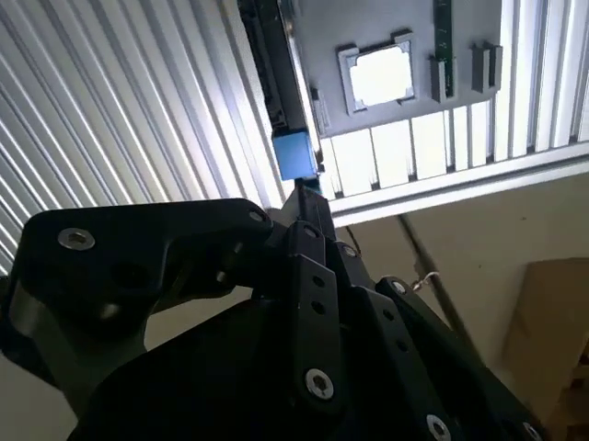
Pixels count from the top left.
Input: The tray at <405, 28> is how far from the camera?
Output: about 301 millimetres
Input: need distance the chip at <379, 75> to the disk at <294, 154>
Output: about 156 millimetres
Input: Next, the distance between the tray at <405, 28> and the spot at pixel <179, 282>.
Output: about 297 millimetres
Input: Please compute the straight-line distance between the spot at pixel <501, 414> and the spot at pixel <527, 65>.
Output: about 346 millimetres
Input: What distance separates the spot at pixel <527, 65> from the camera?
Output: about 322 millimetres
Input: how far is the spot at pixel <468, 215> from the spot at pixel <24, 17> in real life
Output: about 1249 millimetres
Input: Work out how far the chip at <379, 75> is from the camera's viewpoint.
Output: about 308 millimetres
